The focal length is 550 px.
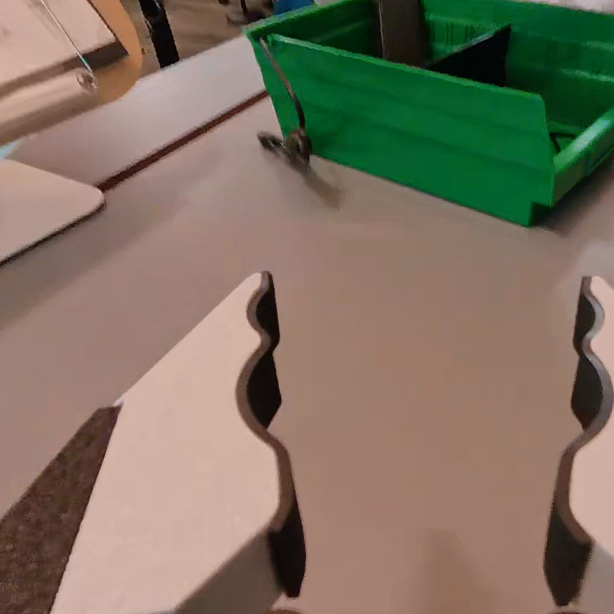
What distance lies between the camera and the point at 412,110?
1.327 feet

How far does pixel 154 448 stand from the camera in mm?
89

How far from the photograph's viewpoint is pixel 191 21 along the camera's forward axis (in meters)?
3.86

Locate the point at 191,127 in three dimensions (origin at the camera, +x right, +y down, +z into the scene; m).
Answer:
(-0.104, -0.180, 0.615)

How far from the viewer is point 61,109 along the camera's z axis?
1.369 feet

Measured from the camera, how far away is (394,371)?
12.15 inches

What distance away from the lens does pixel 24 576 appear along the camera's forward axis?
7.3cm

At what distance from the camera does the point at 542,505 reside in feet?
0.75

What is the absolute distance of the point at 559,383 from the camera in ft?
0.91

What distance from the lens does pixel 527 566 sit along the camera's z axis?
0.21 m
